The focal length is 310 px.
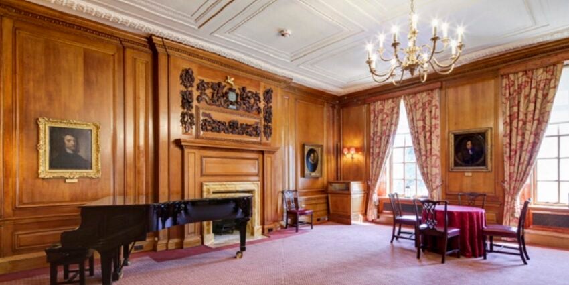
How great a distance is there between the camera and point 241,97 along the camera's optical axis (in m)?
6.26

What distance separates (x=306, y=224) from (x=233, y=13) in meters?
4.89

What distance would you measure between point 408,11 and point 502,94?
295 cm

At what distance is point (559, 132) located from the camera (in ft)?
18.1

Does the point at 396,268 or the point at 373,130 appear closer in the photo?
the point at 396,268

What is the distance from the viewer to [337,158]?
28.2ft

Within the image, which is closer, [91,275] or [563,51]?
[91,275]

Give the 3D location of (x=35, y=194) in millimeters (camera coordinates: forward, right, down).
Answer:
(4074, -3243, 670)

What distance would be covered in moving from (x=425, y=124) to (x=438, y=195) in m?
1.56

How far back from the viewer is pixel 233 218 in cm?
448

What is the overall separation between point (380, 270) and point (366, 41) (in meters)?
3.63

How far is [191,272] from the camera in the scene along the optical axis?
3986 millimetres

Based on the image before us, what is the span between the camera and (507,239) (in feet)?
18.3

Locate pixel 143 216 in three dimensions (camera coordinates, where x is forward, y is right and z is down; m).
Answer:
(3.40, -1.53, 0.80)

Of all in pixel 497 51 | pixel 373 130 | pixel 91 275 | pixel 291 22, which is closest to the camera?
pixel 91 275

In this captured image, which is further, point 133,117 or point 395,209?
point 395,209

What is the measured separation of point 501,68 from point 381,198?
12.4 ft

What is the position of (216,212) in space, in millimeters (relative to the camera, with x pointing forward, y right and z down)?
(4285, -930, 962)

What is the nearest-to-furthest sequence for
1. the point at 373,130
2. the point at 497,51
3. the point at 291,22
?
the point at 291,22 < the point at 497,51 < the point at 373,130

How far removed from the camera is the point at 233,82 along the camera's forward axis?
20.0 ft

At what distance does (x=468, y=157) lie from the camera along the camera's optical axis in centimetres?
630

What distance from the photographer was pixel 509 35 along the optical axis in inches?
203

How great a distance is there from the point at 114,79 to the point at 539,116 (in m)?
7.04
